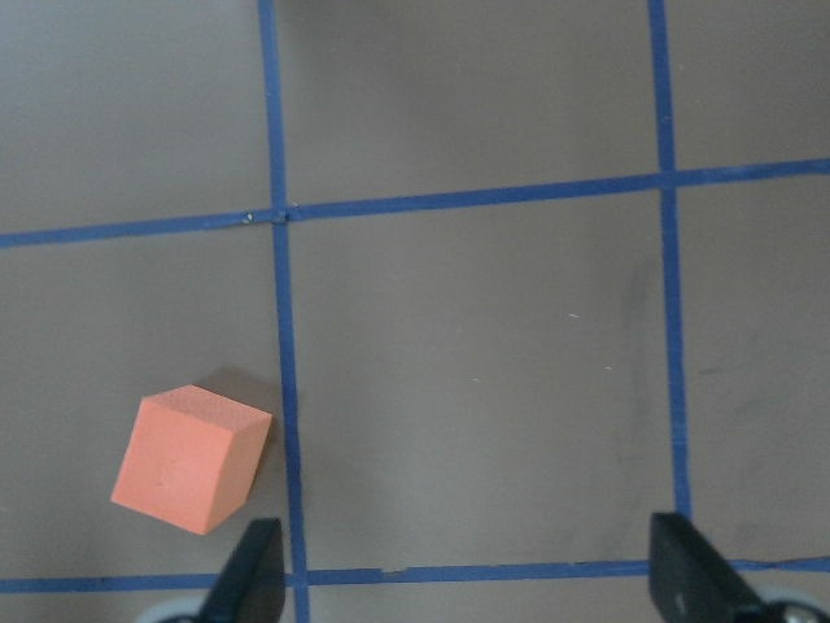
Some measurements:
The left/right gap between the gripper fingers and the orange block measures 14 centimetres left.
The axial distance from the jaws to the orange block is 17 centimetres.
